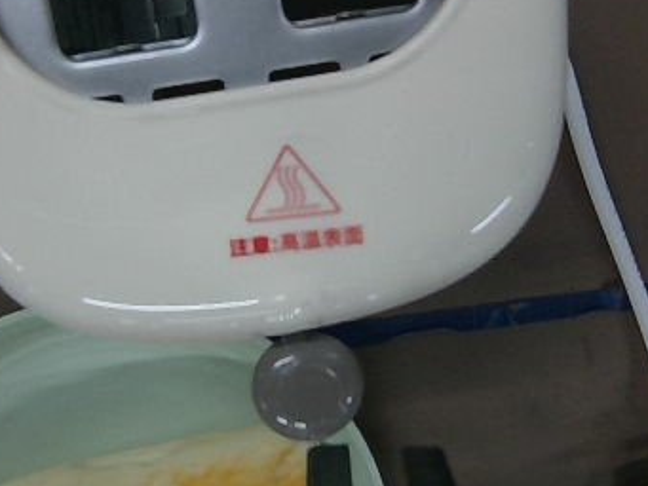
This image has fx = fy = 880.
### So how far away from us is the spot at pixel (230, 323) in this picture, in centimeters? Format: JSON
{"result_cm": 16.8}

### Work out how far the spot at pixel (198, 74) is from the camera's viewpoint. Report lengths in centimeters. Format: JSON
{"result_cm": 15.9}

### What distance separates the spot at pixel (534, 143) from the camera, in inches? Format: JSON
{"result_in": 6.5}

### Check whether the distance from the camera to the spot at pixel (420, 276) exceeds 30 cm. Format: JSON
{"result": false}

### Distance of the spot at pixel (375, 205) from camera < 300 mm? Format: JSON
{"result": true}

